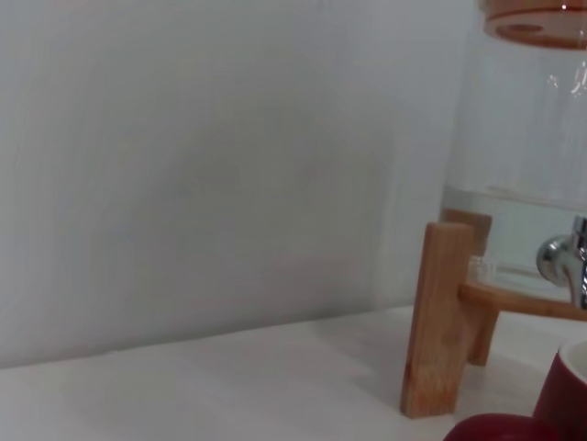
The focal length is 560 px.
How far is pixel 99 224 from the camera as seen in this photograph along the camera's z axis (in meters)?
0.439

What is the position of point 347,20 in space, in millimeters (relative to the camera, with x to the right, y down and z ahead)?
(56, -188, 523)

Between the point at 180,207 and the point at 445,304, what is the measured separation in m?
0.228

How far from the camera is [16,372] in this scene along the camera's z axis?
0.403 metres

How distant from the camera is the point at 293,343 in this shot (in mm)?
514

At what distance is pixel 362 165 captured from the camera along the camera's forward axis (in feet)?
1.900

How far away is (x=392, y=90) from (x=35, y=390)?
42.1 cm

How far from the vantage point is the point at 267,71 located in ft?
1.603

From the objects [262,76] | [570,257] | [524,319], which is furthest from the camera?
[524,319]

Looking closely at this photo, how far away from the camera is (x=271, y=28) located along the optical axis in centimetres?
48.0

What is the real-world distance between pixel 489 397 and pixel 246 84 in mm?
327

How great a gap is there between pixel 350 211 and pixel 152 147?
0.746 feet

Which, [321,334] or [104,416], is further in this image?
[321,334]

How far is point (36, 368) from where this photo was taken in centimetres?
41.2

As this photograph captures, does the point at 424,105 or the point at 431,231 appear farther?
the point at 424,105

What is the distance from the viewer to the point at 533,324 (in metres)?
0.660

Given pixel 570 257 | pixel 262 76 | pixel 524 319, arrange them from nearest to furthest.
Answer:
pixel 570 257 < pixel 262 76 < pixel 524 319

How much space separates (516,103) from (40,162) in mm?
347

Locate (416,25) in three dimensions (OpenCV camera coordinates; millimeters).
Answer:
(132, -201, 573)

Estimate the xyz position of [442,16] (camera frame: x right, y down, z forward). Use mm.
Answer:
(163, -216, 591)

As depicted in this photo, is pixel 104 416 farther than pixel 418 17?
No

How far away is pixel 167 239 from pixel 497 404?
29.8cm

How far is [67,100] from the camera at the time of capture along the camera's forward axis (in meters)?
0.405
